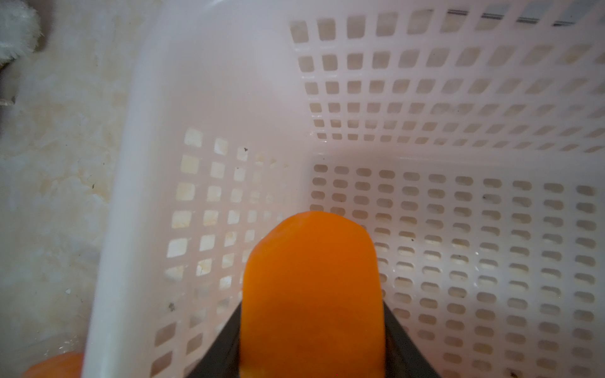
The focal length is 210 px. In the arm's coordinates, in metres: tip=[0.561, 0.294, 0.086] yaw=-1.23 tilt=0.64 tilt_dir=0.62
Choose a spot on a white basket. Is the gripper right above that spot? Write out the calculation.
White basket: pixel (414, 117)
Spot straight below the gripper: (305, 306)
Offset right in the picture ≈ 0.055 m
Offset up in the picture ≈ 0.087 m
Picture right, in the arm's axes = (cos(yaw), sin(yaw)) = (cos(-1.23), sin(-1.23)) = (0.334, -0.942)
Picture up, in the arm's axes = (-sin(yaw), cos(yaw)) = (0.942, 0.334)
Move = offset right * picture right + offset up * picture up = 0.055 * (0.334, -0.942) + 0.087 * (0.942, 0.334) = (0.100, -0.023) m
New position = tip + move = (0.561, 0.294) + (0.100, -0.023) = (0.661, 0.271) m
Distance to move = sqrt(0.100^2 + (-0.023)^2) = 0.103 m
Lined up (within 0.02 m)? 0.103 >= 0.02, so no
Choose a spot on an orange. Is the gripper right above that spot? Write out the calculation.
Orange: pixel (339, 305)
Spot straight below the gripper: (305, 306)
Offset right in the picture ≈ 0.016 m
Offset up in the picture ≈ 0.012 m
Picture right, in the arm's axes = (cos(yaw), sin(yaw)) = (cos(-1.23), sin(-1.23)) = (0.334, -0.942)
Picture up, in the arm's axes = (-sin(yaw), cos(yaw)) = (0.942, 0.334)
Move = offset right * picture right + offset up * picture up = 0.016 * (0.334, -0.942) + 0.012 * (0.942, 0.334) = (0.017, -0.011) m
New position = tip + move = (0.561, 0.294) + (0.017, -0.011) = (0.578, 0.283) m
Distance to move = sqrt(0.017^2 + (-0.011)^2) = 0.02025 m
Lined up (within 0.02 m)? 0.02025 >= 0.02, so no
